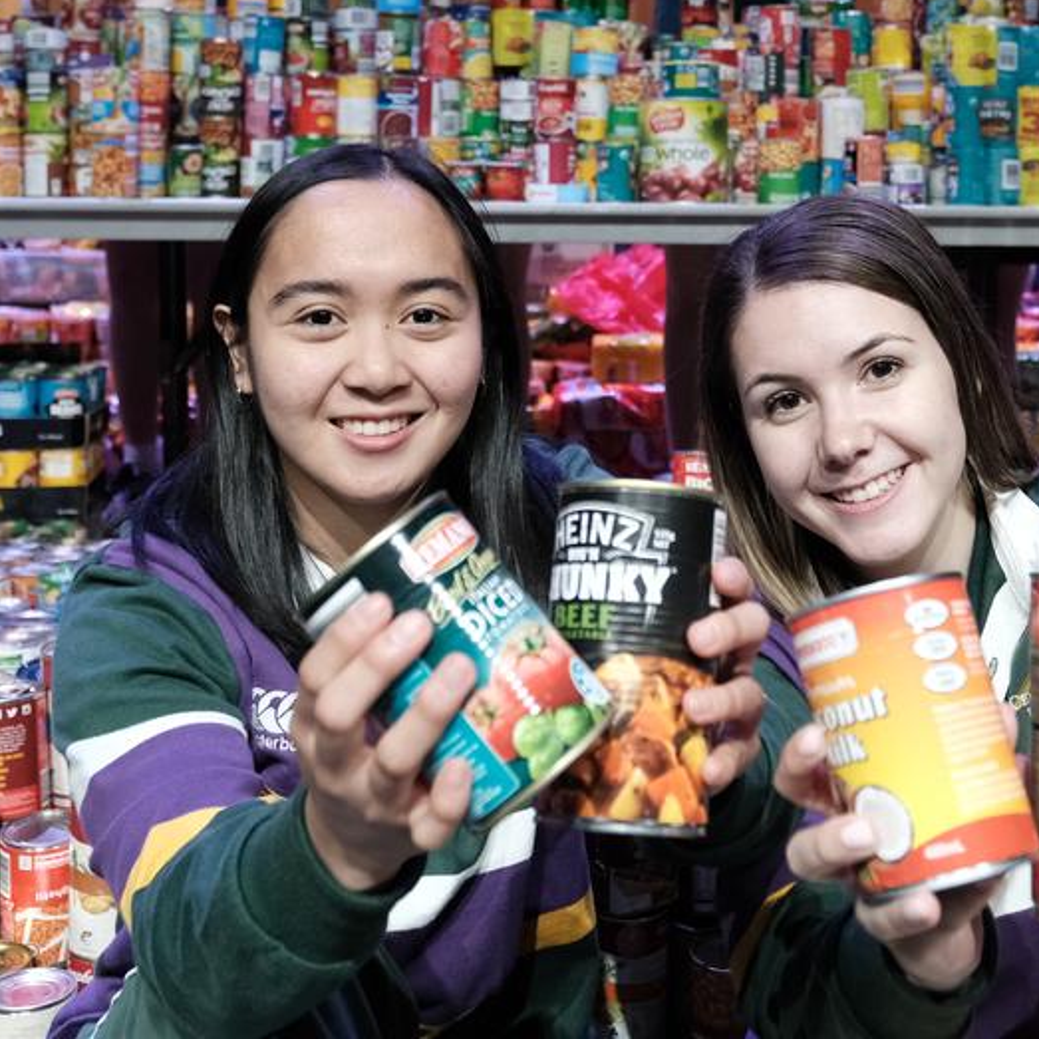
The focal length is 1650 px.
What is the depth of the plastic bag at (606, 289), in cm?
526.6
